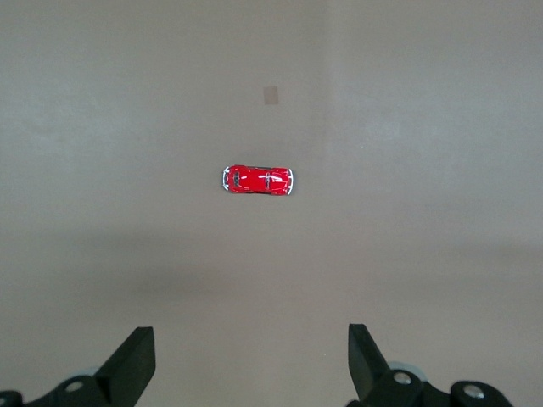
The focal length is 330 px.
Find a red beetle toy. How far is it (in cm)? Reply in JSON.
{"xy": [257, 180], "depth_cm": 53.9}
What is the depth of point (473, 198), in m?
0.578
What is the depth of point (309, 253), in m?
0.584
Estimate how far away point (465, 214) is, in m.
0.581
